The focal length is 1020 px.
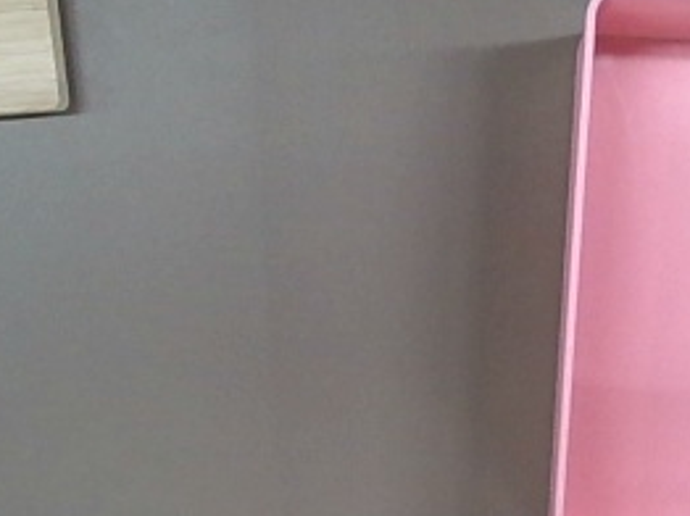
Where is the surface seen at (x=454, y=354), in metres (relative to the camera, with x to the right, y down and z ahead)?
(0.064, 0.056, 0.587)

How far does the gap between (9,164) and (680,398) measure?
16.01 inches

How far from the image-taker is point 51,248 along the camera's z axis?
1.976ft

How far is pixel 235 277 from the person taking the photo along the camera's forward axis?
1.949 feet

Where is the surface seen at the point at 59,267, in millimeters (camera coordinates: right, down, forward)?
(-163, 7, 603)

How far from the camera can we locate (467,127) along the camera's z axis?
1.882 ft

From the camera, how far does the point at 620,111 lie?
0.56 meters

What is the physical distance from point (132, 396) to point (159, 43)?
201mm

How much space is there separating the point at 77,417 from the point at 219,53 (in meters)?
0.23

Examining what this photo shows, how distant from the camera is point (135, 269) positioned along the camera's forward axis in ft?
1.97

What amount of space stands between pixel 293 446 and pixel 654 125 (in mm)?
277

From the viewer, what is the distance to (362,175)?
1.908ft

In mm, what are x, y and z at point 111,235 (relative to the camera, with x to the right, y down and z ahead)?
(-131, -11, 598)

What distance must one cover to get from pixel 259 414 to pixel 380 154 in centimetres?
16.7

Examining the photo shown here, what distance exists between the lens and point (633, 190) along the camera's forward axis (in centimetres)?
56.6

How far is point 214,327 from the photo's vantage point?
1.962 feet

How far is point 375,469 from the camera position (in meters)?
0.60

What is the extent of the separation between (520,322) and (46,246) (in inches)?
10.82
